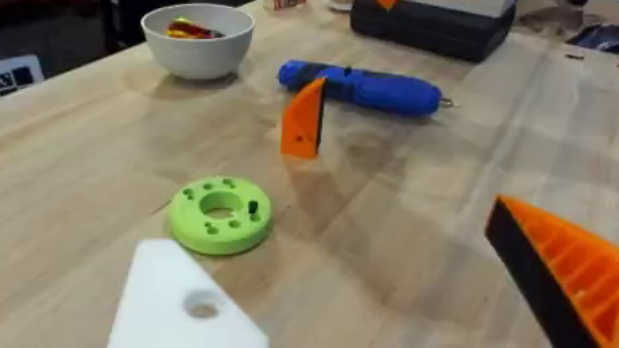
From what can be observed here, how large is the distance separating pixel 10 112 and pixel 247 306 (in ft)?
1.352

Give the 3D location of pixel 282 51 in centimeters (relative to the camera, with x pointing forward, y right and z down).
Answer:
(78.4, -4.4, -19.4)

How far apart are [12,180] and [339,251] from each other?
32.3cm

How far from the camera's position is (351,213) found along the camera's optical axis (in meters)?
0.459

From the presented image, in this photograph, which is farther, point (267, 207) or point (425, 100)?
point (425, 100)

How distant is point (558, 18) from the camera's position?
124.7cm

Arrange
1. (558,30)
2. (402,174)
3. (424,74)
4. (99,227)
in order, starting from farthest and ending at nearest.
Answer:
(558,30), (424,74), (402,174), (99,227)

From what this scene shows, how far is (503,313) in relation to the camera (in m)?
0.380

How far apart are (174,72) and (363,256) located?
37.3 centimetres

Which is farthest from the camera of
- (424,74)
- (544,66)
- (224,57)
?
(544,66)

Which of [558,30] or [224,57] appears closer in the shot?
[224,57]

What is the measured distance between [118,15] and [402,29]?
8.180 ft

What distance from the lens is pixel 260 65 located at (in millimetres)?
731

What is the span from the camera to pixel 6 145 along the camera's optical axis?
1.660 feet

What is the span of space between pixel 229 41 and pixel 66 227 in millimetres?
312

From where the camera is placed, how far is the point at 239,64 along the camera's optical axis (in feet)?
2.188

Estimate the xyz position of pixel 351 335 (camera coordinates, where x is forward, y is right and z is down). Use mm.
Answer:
(348, 29, 114)

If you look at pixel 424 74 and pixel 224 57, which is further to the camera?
pixel 424 74

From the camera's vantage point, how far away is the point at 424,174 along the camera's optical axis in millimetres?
526

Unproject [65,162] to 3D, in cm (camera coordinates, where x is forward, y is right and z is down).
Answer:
(48.7, -25.2, -1.2)

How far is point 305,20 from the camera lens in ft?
3.021

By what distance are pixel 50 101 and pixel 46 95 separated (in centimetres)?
2.4

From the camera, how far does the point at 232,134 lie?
0.562m
